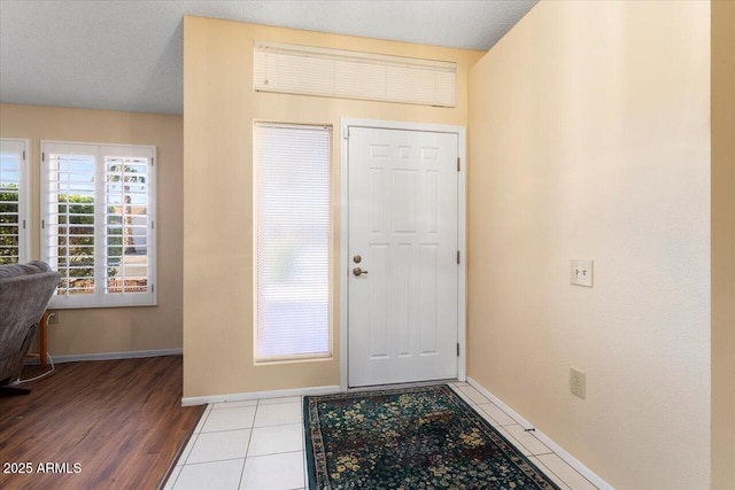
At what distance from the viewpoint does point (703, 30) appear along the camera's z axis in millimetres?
1225

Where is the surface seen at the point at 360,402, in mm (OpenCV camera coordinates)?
(-52, 1089, 2477)

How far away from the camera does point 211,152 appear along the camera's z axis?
8.10 ft

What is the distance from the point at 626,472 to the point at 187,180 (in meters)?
2.86

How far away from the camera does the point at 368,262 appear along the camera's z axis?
2.69m

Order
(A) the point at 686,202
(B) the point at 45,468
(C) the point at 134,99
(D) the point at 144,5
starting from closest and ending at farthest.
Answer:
(A) the point at 686,202, (B) the point at 45,468, (D) the point at 144,5, (C) the point at 134,99

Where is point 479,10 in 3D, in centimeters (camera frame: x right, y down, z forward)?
(74, -154, 235)

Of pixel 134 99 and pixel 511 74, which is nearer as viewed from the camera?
pixel 511 74

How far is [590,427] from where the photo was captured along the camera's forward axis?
5.57 ft

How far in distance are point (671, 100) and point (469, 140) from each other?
1549 mm

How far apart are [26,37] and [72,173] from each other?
1.40 metres

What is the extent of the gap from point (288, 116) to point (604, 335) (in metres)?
2.32

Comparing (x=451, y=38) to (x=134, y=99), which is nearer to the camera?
(x=451, y=38)

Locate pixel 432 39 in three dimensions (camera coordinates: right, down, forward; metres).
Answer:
(0.49, -1.55, 2.69)

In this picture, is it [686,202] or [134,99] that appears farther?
[134,99]

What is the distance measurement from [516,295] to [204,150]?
7.48 ft

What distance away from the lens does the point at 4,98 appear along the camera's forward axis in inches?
132

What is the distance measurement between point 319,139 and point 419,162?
30.6 inches

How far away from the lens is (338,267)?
2.65 m

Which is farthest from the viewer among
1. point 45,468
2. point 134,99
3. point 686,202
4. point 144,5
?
point 134,99

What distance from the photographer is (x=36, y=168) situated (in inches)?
137

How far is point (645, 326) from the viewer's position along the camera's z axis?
4.72ft

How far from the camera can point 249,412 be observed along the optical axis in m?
2.35
